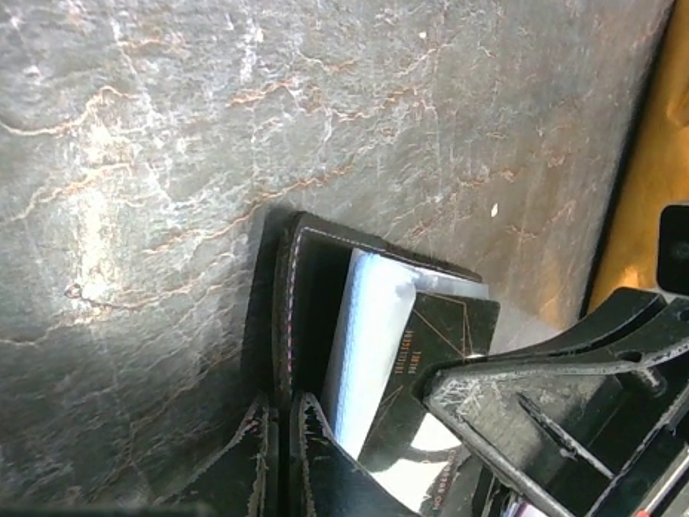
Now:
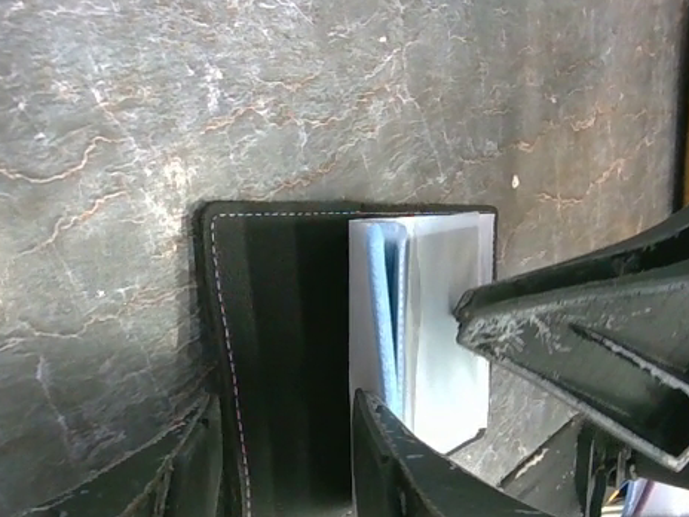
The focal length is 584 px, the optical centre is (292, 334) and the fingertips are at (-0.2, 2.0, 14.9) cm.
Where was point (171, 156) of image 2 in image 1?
[188, 128]
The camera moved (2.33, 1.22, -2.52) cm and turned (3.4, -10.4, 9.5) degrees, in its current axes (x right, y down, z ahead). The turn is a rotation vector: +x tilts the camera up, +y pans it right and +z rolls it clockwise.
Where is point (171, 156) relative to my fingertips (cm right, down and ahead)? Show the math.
Match in image 1: (188, 128)
Lens distortion: small
Corrected for the turn = (188, 128) rotated by (-3.4, 10.4, -9.5) degrees = (267, 180)
Disparity in x = 267 − 171 = 96 px
Pixels from centre = 267 − 292 = -25 px
Depth = (focal length × move right − pixels from centre × move ahead) / disparity = (584 × 2.33 − (-25) × (-2.52)) / 96 = (1360.72 − 63) / 96 = 1297.72 / 96 = 13.5 cm
Right of the camera = (x − centre x) × depth / focal length = (171 − 292) × 13.5 / 584 = -2.8 cm
Down from the camera = (y − centre y) × depth / focal length = (156 − 334) × 13.5 / 584 = -4.1 cm
Offset = (right, down, depth) − fingertips = (-2.8, -4.1, 13.5) − (-0.2, 2.0, 14.9) = (-2.6, -6.1, -1.4) cm
If I closed now, would that point be between the fingertips? no
